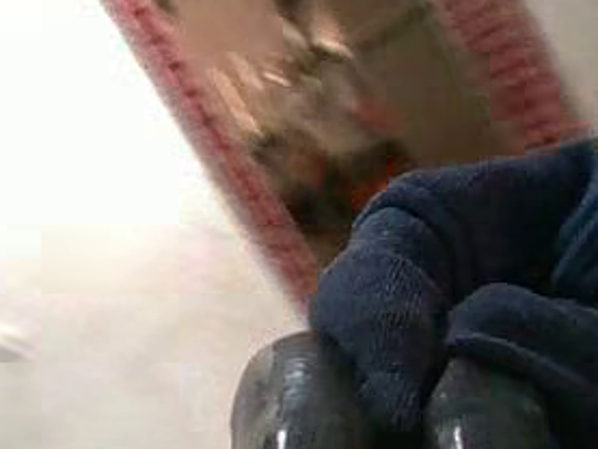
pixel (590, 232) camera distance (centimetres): 11
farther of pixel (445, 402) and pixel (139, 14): pixel (139, 14)
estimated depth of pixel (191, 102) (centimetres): 123
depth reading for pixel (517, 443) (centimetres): 7
